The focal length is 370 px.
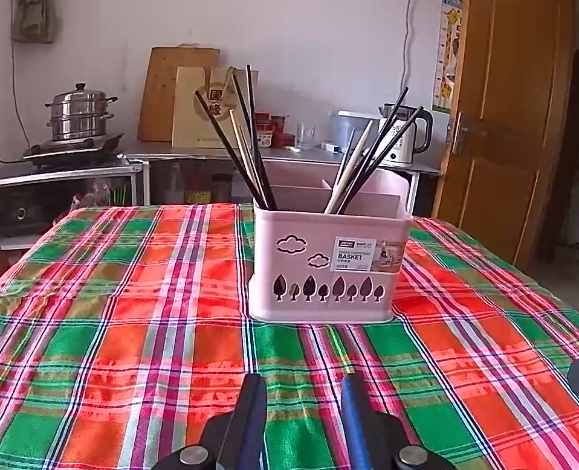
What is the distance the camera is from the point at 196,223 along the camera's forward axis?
58.8cm

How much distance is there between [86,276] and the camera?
391 mm

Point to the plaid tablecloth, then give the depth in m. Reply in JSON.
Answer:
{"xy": [165, 349], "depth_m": 0.288}

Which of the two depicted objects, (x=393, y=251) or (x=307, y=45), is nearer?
(x=393, y=251)

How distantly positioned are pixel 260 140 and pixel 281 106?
25.0 centimetres

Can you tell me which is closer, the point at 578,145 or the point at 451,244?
the point at 451,244

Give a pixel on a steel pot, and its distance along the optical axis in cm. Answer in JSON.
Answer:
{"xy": [78, 107], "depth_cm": 118.3}

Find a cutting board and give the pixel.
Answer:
[171, 92]

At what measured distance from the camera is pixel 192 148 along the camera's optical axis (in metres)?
1.358

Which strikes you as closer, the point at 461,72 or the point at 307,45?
the point at 461,72

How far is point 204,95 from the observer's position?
1.309 metres

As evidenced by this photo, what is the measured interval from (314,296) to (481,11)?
59.78 inches

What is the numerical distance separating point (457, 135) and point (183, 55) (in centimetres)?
119.7

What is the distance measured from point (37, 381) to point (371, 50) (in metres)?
1.815

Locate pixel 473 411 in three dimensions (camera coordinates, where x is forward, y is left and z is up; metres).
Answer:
(0.242, -0.145, -0.134)

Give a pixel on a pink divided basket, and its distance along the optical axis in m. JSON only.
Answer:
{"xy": [326, 267], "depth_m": 0.338}

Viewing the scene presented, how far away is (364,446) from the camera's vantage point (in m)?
0.076

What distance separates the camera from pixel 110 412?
0.711 feet

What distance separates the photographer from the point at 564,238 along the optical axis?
287.7 centimetres

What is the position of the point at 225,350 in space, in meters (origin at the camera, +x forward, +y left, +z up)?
(0.298, 0.055, -0.096)

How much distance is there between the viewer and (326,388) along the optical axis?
0.265m
